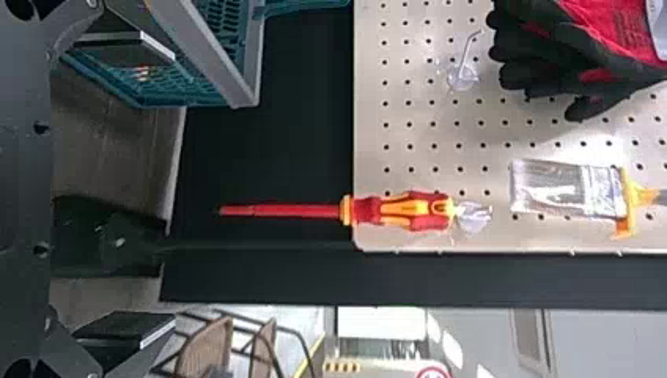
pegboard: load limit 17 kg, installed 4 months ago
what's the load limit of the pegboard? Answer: 17 kg
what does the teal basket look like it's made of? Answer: It looks like plastic.
What distance is the screwdriver seen at (394,211) from the camera at (inches)? Answer in JSON. Answer: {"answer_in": 11.8}
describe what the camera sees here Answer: A wrist camera view of a pegboard holding a red and yellow screwdriver, gloves and a clear plastic item with an orange end, with a teal basket off to the left and chairs in the background.
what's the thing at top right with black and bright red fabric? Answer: a pair of work gloves
